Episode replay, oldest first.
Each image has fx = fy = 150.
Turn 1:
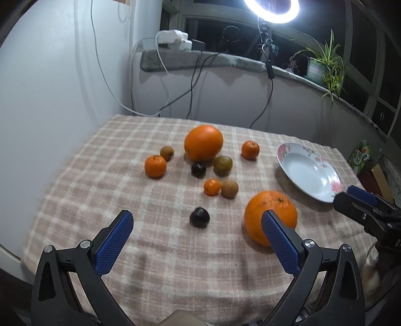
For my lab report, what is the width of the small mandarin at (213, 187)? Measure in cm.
Maybe 2.6 cm.
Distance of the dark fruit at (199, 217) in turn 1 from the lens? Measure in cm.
18.1 cm.
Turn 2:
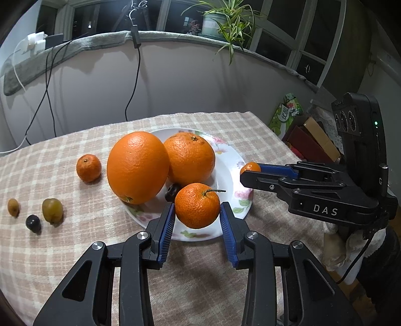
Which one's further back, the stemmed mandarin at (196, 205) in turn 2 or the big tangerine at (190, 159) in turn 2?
the big tangerine
